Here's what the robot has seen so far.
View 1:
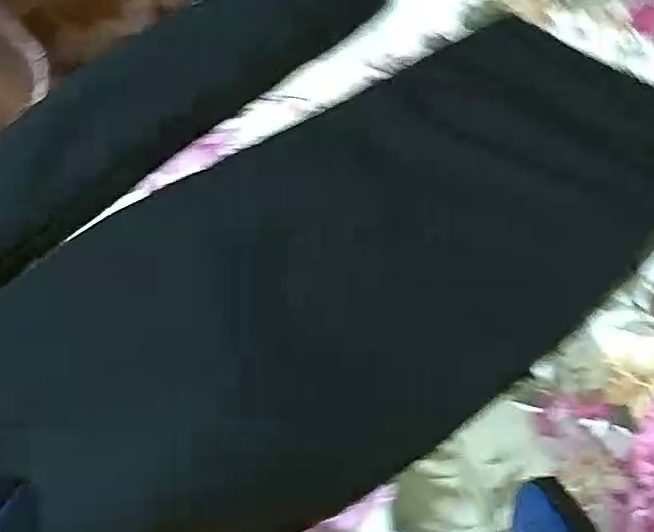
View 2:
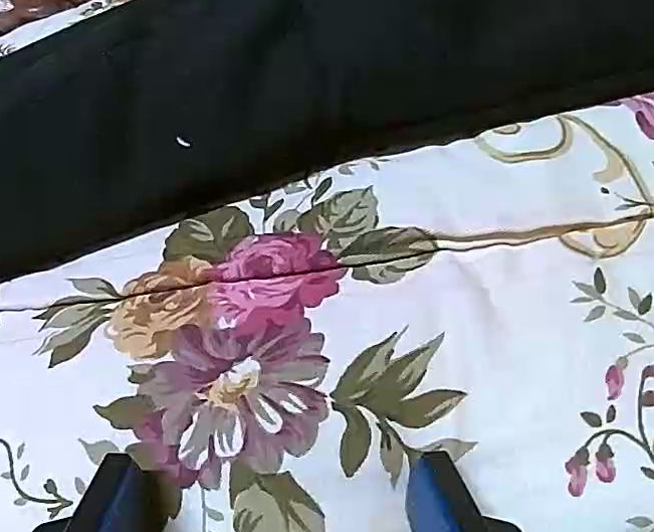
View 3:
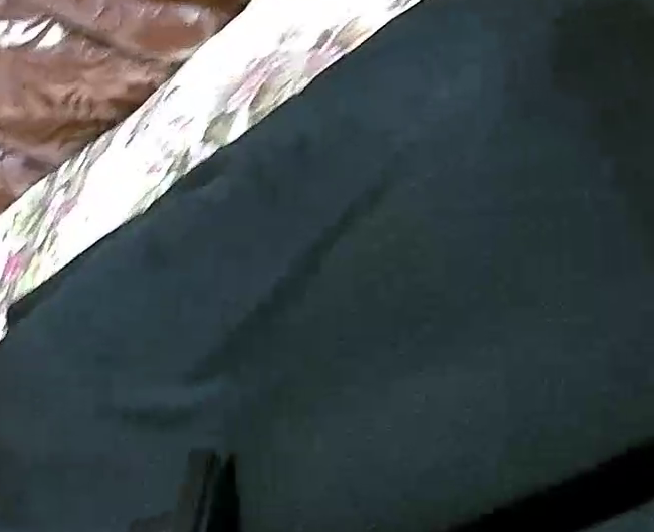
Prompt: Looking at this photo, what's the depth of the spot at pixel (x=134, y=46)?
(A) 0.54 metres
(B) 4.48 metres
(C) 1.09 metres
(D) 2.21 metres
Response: A

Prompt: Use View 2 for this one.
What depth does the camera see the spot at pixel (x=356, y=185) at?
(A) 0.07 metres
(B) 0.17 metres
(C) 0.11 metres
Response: B

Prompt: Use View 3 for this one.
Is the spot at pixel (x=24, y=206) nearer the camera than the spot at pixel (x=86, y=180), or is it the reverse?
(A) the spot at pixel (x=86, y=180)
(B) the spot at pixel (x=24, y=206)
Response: A

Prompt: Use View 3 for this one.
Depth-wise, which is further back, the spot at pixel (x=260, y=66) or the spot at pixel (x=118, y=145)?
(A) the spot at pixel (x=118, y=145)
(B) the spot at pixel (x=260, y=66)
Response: A

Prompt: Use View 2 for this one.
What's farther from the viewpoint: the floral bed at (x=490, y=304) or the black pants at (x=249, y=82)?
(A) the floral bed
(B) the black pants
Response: B

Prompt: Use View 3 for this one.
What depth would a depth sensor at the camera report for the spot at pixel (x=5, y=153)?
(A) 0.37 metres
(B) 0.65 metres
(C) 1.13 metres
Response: B

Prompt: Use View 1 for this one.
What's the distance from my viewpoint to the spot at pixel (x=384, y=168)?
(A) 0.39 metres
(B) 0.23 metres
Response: B

